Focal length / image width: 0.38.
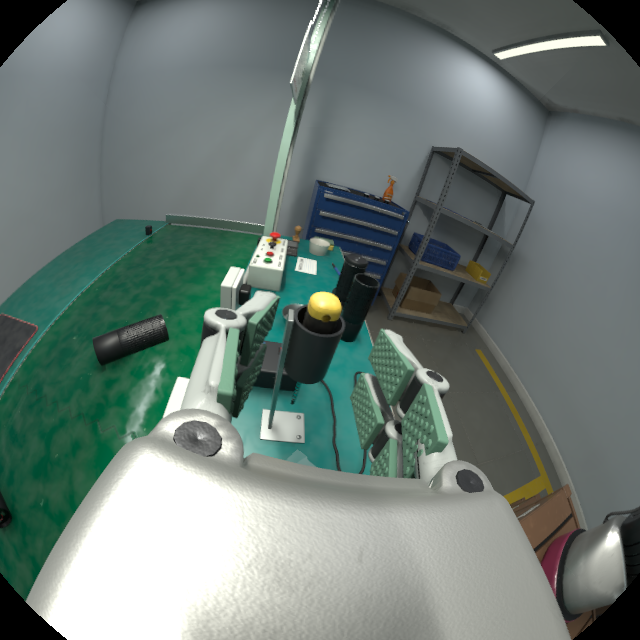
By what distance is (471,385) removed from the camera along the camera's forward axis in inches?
68.16

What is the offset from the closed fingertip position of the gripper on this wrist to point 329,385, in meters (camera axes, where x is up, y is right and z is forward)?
(-0.111, 0.021, 0.365)

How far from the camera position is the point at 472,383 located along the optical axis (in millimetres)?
1754

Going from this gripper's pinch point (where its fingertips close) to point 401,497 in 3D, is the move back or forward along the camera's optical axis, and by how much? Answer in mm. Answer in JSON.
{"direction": "back", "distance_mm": 94}

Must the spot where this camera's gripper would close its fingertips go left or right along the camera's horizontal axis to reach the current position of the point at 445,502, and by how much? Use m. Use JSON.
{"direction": "right", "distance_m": 0.024}

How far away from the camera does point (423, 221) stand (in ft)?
6.783

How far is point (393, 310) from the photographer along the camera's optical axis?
2.130 metres

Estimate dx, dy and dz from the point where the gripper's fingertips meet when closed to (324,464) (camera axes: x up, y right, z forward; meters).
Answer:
(-0.212, 0.009, 0.227)

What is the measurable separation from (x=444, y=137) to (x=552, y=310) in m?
1.830

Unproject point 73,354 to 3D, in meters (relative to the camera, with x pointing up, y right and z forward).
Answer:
(-0.076, -0.545, 0.343)

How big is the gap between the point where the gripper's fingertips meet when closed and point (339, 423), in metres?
0.343

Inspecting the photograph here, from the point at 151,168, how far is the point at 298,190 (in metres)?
1.402

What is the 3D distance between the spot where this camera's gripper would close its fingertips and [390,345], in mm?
39

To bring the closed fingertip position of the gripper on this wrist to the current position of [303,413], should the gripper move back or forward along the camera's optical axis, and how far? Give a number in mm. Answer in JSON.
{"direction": "forward", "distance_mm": 293}

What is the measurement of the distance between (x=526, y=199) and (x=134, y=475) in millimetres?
2589

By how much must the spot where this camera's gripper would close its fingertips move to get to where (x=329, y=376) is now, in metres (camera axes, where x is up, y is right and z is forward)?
(-0.096, 0.021, 0.385)

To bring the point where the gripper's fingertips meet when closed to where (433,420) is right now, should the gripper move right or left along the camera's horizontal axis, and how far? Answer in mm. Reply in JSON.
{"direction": "right", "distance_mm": 35}

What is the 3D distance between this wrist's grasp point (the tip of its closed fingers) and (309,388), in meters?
0.365

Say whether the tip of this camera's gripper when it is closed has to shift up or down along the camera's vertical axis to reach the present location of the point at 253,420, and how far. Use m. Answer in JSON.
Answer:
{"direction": "down", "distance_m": 0.149}

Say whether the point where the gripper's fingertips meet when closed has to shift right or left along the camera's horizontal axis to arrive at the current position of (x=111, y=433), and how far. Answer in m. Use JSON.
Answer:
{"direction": "left", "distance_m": 0.347}
